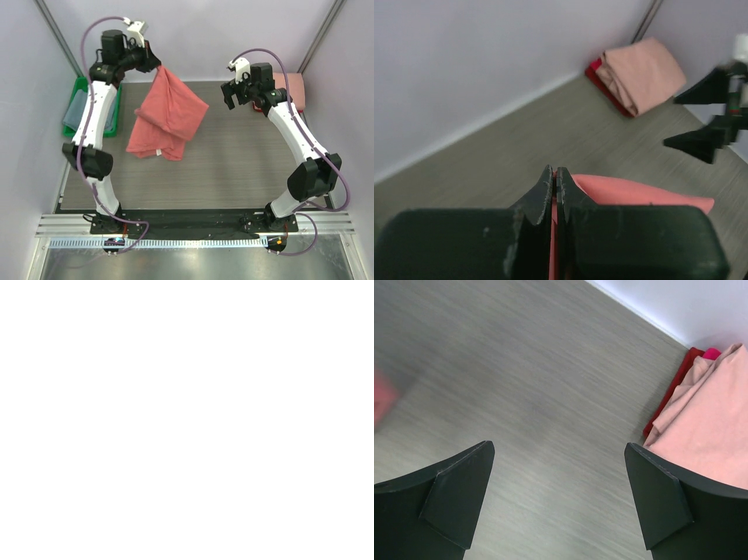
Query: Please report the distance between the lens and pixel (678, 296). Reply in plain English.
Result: 39.0 cm, roughly.
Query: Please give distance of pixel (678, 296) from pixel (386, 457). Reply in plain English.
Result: That's roughly 55.0 cm.
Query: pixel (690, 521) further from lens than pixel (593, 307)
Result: No
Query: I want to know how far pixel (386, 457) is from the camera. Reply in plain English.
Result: Around 35.7 cm.
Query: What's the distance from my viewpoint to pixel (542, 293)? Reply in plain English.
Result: That's 42.2 cm.
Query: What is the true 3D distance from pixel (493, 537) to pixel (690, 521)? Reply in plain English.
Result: It's about 36.8 cm.
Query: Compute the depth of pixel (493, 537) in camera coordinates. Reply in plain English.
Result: It's roughly 36.9 cm from the lens.
